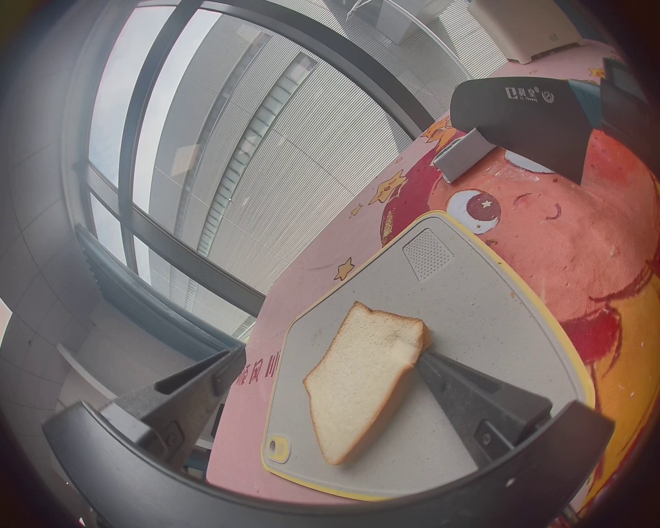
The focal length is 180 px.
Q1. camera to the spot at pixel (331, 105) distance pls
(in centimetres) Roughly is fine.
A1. 54 centimetres

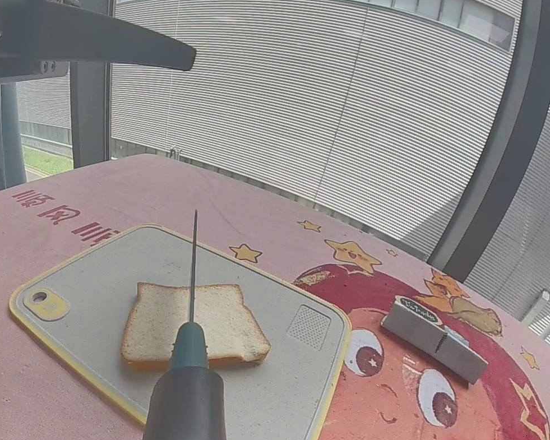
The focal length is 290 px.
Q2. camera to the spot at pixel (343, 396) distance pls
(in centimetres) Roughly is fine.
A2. 20 centimetres

